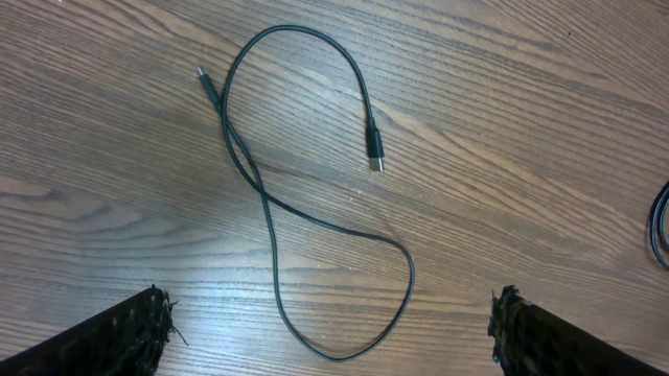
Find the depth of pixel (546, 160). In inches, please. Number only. 14
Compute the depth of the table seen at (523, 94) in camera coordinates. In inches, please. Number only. 13
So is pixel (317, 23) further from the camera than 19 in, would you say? No
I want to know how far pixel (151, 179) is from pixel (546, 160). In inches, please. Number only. 15
